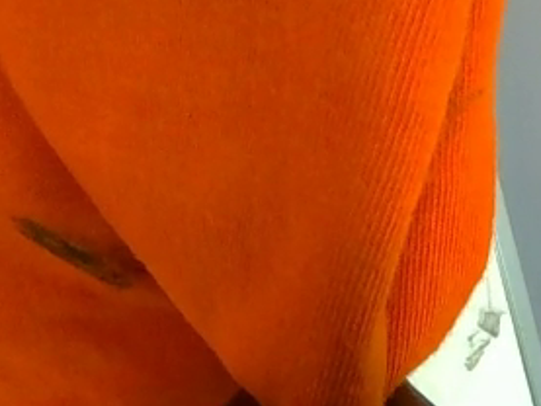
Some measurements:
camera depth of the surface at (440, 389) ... 24.8 centimeters
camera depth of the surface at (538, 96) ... 25.8 centimeters
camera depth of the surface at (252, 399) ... 10.3 centimeters
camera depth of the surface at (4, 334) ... 14.6 centimeters
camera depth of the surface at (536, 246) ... 29.2 centimeters
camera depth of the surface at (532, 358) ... 29.6 centimeters
